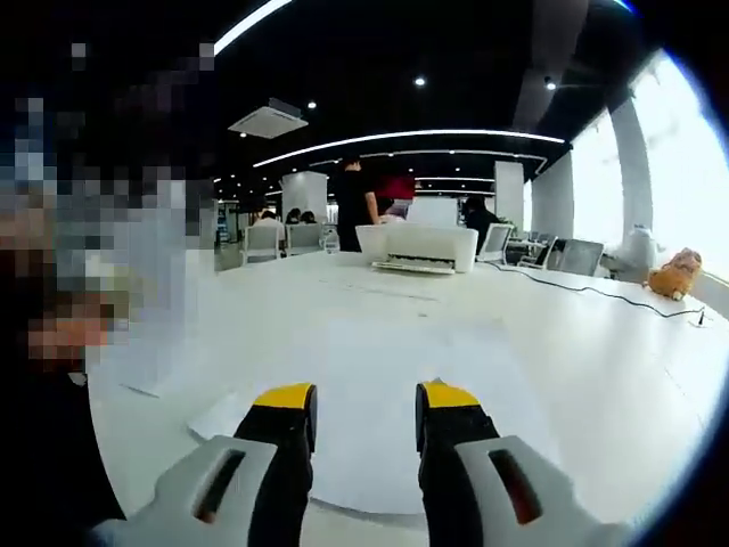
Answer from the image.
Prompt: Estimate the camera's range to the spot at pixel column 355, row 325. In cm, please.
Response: ~37.4 cm

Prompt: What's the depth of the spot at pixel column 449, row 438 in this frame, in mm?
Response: ~61 mm

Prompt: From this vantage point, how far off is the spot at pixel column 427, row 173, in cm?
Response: ~566.5 cm

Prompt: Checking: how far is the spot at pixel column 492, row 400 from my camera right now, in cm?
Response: ~18.5 cm

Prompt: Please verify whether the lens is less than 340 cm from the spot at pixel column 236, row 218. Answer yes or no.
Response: no

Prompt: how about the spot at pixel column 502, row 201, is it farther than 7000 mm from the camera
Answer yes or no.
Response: no

